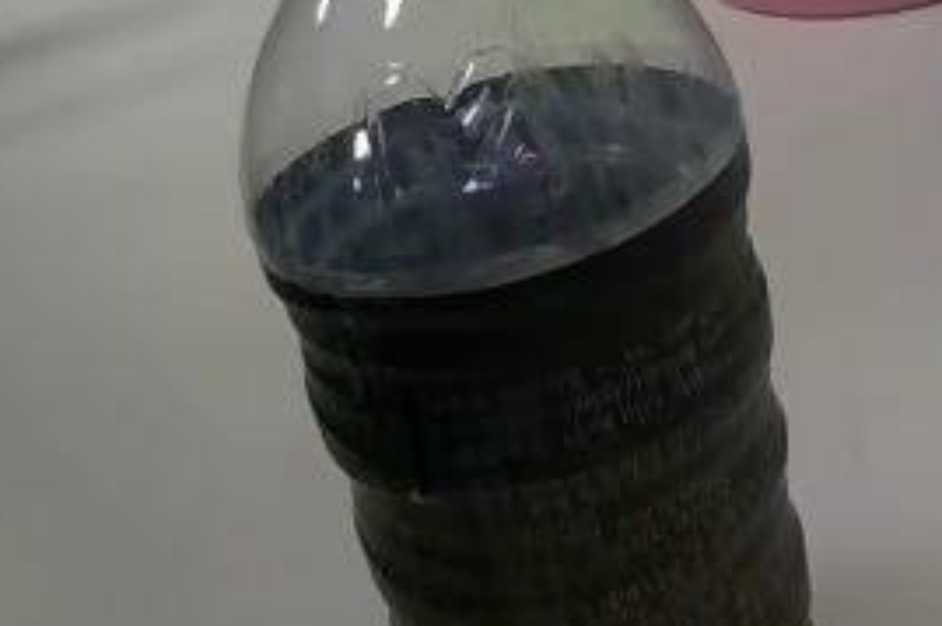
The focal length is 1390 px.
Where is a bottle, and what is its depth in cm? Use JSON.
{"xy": [506, 215], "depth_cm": 16.0}
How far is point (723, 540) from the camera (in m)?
0.194
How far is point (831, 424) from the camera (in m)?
0.326
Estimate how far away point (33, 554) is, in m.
0.340
